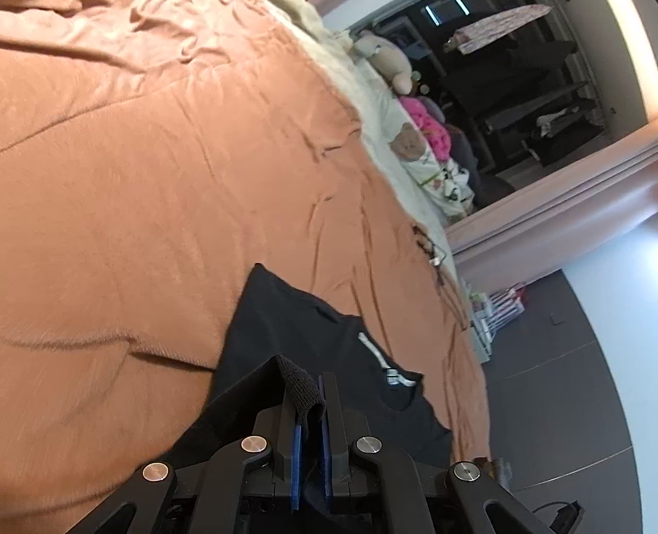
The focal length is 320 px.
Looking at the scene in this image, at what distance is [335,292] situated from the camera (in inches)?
16.61

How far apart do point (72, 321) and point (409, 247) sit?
2.362 feet

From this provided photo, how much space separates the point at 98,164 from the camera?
0.19 m

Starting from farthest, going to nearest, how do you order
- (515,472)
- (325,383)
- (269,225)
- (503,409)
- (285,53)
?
1. (503,409)
2. (515,472)
3. (285,53)
4. (269,225)
5. (325,383)

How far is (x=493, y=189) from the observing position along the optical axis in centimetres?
185.2

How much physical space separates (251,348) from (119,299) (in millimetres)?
108

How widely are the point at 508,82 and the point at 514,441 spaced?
1948 millimetres

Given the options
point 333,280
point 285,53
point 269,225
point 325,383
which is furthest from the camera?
point 285,53

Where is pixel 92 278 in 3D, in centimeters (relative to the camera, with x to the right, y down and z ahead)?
(-14.4, 0.3, 15.4)

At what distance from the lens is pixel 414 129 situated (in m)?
1.43

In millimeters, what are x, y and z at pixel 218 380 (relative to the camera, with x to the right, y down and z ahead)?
(-74, 77, 196)

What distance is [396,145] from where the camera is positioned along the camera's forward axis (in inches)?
58.05

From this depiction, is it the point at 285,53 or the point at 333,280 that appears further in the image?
the point at 285,53

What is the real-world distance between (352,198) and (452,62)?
1754 millimetres

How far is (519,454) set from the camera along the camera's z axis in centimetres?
121.4

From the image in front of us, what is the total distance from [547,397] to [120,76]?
6.546 feet

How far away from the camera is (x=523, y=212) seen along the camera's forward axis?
1.44 m

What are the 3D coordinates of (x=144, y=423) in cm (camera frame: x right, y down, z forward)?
(-10.4, 8.7, 14.1)

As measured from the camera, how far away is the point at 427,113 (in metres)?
1.54

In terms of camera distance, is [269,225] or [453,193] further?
[453,193]

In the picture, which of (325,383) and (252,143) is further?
(252,143)

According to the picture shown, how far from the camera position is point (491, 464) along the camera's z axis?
578 millimetres

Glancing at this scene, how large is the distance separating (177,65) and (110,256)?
310mm
